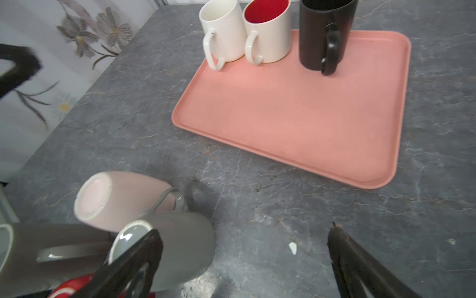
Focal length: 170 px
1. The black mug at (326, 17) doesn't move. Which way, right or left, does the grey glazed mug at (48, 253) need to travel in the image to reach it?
Right.
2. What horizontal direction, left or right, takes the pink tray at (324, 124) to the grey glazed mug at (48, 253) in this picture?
Left.
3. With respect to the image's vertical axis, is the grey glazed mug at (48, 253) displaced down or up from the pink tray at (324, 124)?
Down.
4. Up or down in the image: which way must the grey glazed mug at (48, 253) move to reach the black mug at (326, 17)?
Up.
